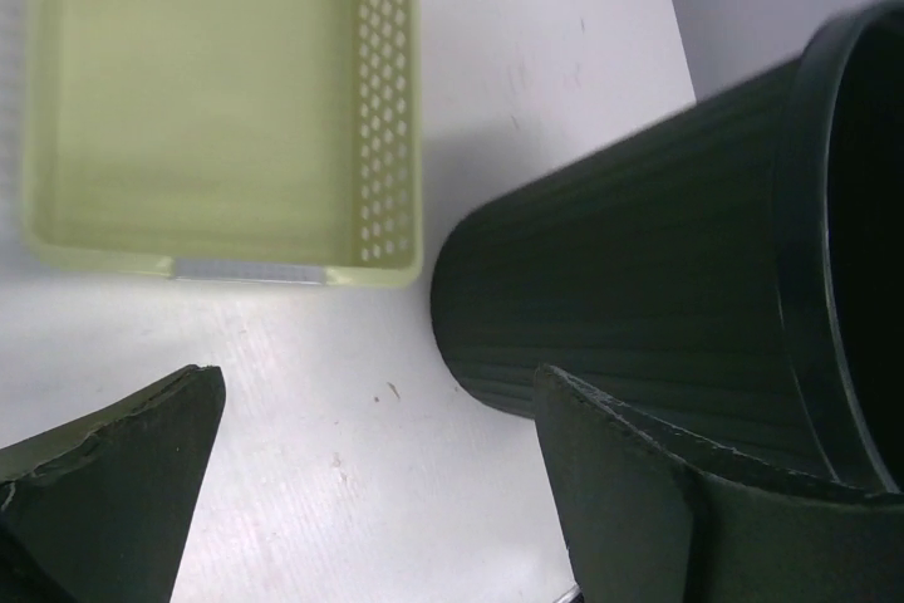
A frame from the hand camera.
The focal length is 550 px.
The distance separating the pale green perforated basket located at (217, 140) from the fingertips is 27.4 centimetres.
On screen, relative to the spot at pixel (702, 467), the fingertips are higher.
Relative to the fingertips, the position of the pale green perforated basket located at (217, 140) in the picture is higher.
